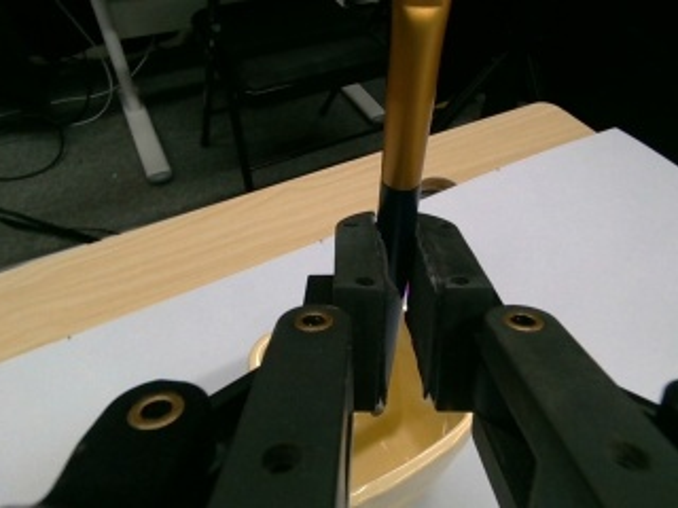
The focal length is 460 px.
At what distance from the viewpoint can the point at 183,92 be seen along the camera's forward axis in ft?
5.446

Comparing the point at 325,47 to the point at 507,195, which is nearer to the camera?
the point at 507,195

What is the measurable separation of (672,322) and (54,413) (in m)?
0.451

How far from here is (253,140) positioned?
1.473 meters

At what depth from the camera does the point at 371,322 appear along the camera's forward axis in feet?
0.266

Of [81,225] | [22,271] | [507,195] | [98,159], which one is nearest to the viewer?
[22,271]

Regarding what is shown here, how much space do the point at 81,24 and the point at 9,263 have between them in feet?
2.864

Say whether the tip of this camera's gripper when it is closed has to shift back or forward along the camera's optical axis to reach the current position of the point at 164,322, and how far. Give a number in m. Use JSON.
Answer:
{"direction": "forward", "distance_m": 0.233}

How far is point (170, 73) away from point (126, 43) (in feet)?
0.549

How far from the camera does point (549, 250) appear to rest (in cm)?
39.6

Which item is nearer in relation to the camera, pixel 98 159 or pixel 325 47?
pixel 325 47

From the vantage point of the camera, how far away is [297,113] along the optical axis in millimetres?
1579

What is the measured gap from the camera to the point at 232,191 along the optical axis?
4.413 feet

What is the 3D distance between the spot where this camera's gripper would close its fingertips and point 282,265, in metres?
0.276

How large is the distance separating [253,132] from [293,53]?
484 millimetres

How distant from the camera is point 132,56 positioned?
1.680m

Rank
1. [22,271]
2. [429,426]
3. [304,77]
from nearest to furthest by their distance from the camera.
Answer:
1. [429,426]
2. [22,271]
3. [304,77]

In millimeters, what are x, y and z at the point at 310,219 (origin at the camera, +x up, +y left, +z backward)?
(33, 27, -440)

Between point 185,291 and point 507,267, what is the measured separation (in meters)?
0.268

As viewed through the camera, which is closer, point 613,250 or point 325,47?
point 613,250

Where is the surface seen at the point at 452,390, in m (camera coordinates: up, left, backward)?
(-0.025, -0.021, -0.084)

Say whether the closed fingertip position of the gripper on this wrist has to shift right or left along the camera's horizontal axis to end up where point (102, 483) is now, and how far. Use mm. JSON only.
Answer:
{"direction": "left", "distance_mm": 36}

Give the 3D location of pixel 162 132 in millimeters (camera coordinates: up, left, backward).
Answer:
(391, 566, -1507)

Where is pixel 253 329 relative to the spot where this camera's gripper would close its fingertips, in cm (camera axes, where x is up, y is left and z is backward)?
(-5.9, 7.3, -23.1)

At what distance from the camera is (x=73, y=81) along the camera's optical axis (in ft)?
5.454

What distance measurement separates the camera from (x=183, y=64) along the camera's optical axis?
177.5 cm

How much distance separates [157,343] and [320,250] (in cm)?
14.3
